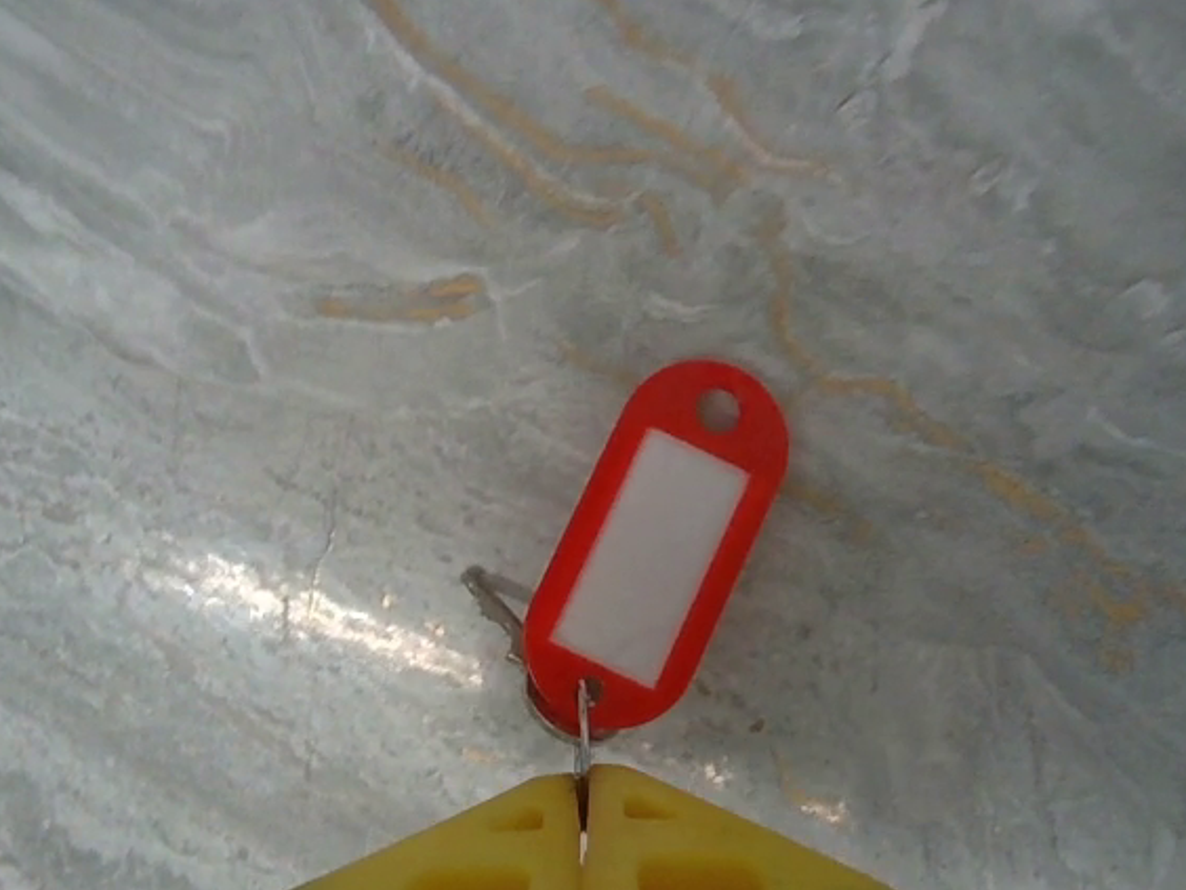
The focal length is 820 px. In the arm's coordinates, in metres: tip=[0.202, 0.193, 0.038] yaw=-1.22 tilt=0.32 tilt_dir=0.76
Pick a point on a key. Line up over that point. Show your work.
Key: pixel (659, 550)
Where the gripper would land: (603, 726)
Error right in the image ~ 0.009 m
Error up in the image ~ 0.028 m
Image right, in the arm's axes = (cos(yaw), sin(yaw)) = (cos(-1.22), sin(-1.22)) = (0.344, -0.939)
Image up, in the arm's axes = (-sin(yaw), cos(yaw)) = (0.939, 0.344)
Move = error right * image right + error up * image up = 0.009 * (0.344, -0.939) + 0.028 * (0.939, 0.344) = (0.029, 0.001) m
New position = tip + move = (0.202, 0.193) + (0.029, 0.001) = (0.231, 0.194) m
Length of the move = sqrt(0.029**2 + 0.001**2) = 0.029 m
Lined up to begin with (within 0.02 m)? 0.029 >= 0.02, so no
